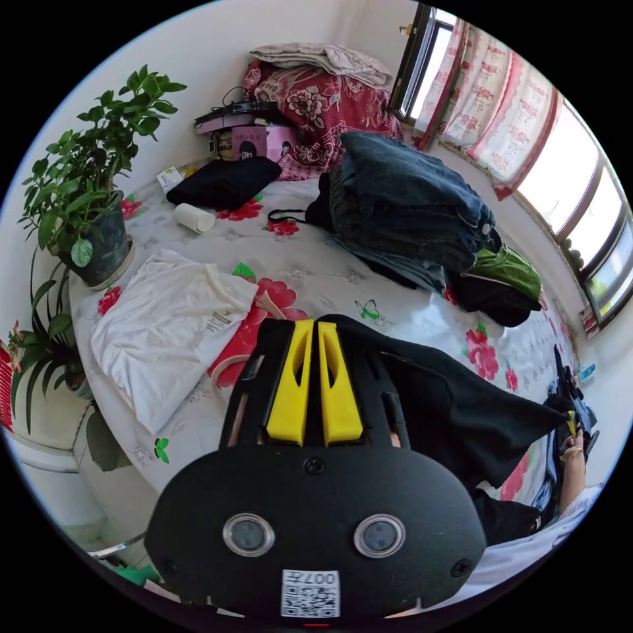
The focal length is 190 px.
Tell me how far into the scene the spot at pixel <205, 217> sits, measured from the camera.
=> 33.4 centimetres
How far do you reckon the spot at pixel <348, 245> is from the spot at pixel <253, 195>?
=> 32.7 centimetres
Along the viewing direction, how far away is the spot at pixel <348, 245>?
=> 39.1 centimetres
